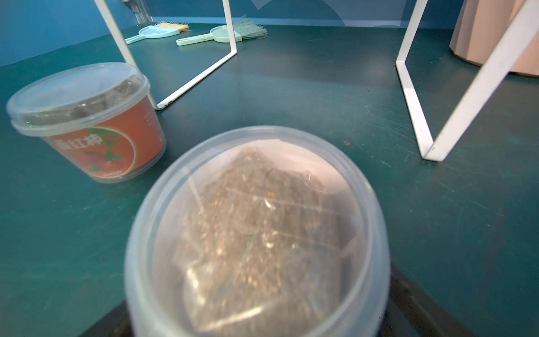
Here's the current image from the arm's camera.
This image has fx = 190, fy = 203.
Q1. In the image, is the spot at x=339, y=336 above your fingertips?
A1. no

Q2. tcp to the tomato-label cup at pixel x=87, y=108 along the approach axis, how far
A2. around 6.1 centimeters

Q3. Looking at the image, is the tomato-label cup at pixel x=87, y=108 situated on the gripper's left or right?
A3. left

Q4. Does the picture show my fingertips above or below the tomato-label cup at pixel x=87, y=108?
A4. below

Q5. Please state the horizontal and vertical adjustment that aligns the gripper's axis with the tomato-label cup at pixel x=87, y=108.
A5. 12.1 centimeters left; 6.1 centimeters up

